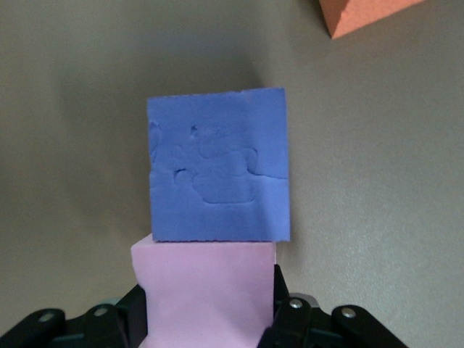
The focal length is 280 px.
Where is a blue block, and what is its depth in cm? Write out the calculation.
Pixel: (218, 144)
Edges: (216, 93), (220, 239)
Apparent size = √((220 − 216)² + (239 − 93)²) = 146 px
Real size ≈ 5.7 cm
Distance from the camera = focal length × real size ÷ apparent size = 280 × 5.7 ÷ 146 = 10.9 cm
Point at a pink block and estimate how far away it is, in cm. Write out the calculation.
Pixel: (210, 290)
Edges: (146, 291), (272, 291)
Apparent size = 272 − 146 = 126 px
Real size ≈ 5.3 cm
Distance from the camera = focal length × real size ÷ apparent size = 280 × 5.3 ÷ 126 = 11.8 cm
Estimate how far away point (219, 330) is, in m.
0.114
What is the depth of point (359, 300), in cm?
16.5
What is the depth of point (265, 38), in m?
0.167
